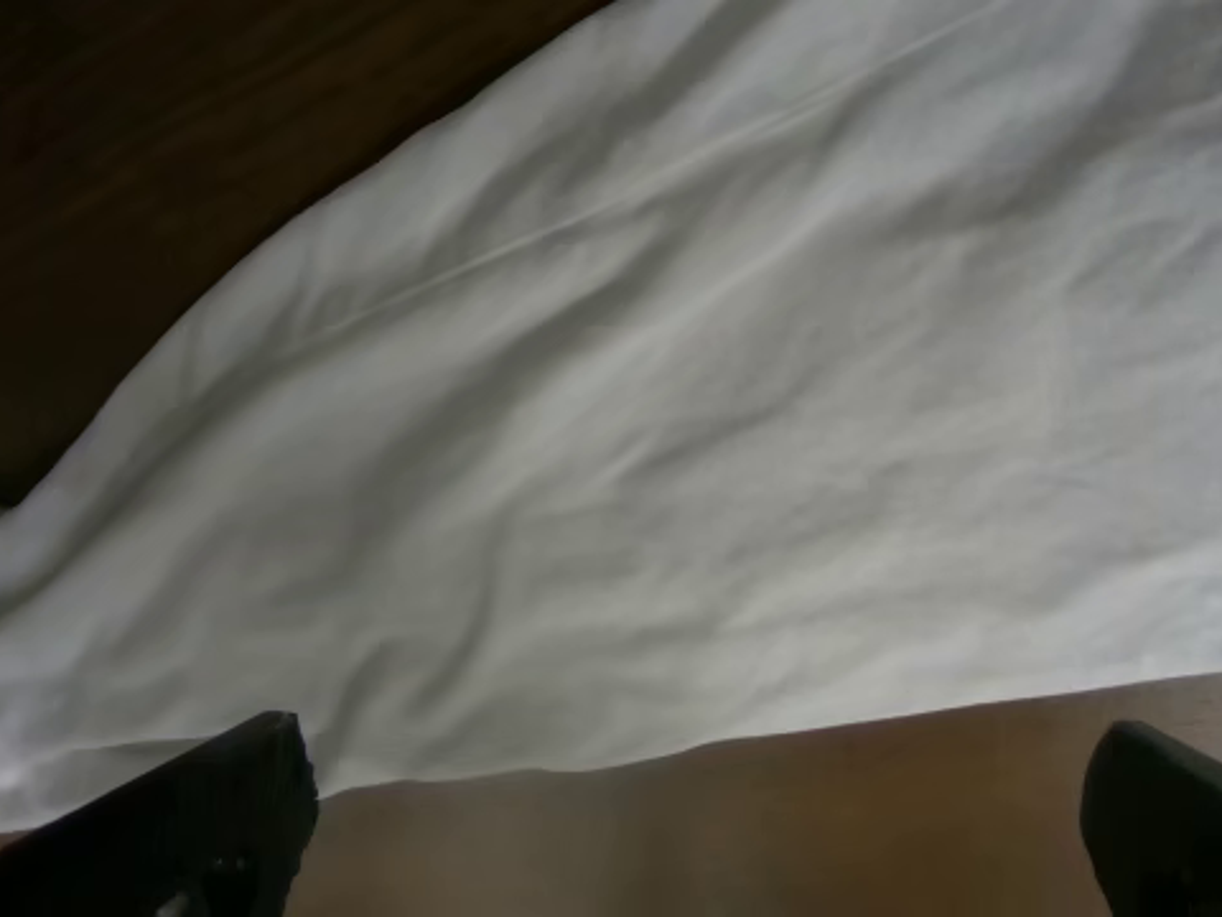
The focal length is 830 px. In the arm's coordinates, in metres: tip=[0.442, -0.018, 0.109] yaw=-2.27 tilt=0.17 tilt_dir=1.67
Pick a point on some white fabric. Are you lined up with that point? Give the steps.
White fabric: pixel (826, 383)
Going straight down, the gripper lands at: (758, 350)
Offset right in the picture ≈ 0.016 m
Offset up in the picture ≈ -0.008 m
Picture right, in the arm's axes = (cos(yaw), sin(yaw)) = (cos(-2.27), sin(-2.27)) = (-0.644, -0.765)
Picture up, in the arm's axes = (-sin(yaw), cos(yaw)) = (0.765, -0.644)
Move = offset right × picture right + offset up × picture up = 0.016 × (-0.644, -0.765) + (-0.008) × (0.765, -0.644) = (-0.016, -0.007) m
New position = tip + move = (0.442, -0.018) + (-0.016, -0.007) = (0.426, -0.025) m
Length of the move = √((-0.016)² + (-0.007)²) = 0.017 m
Lined up (within 0.02 m)? 0.017 < 0.02, so yes
